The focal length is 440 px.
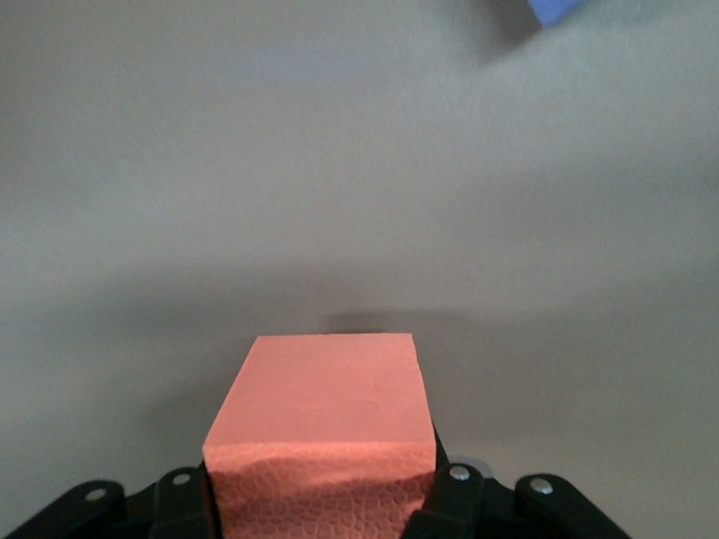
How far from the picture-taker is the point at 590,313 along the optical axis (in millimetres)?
203

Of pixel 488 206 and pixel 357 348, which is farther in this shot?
pixel 488 206

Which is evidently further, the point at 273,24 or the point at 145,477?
the point at 145,477

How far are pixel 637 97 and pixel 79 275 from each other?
0.843ft

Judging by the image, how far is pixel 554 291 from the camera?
0.658ft

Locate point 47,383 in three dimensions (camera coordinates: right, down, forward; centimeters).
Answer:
(-15.1, 5.4, 20.7)

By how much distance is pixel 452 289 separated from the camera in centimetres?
20.1

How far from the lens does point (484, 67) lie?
180 mm

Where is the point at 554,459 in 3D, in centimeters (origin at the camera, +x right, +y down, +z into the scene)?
(9.8, 9.6, 22.0)

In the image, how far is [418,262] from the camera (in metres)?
0.197

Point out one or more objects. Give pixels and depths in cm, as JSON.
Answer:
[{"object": "orange block", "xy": [325, 416], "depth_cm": 11.6}]

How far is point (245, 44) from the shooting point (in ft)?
0.576

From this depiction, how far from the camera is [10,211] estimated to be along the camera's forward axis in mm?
188

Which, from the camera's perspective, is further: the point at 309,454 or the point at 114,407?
the point at 114,407

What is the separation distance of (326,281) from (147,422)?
115mm

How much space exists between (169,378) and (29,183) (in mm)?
105

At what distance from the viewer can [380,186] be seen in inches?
7.44

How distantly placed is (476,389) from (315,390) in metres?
0.111
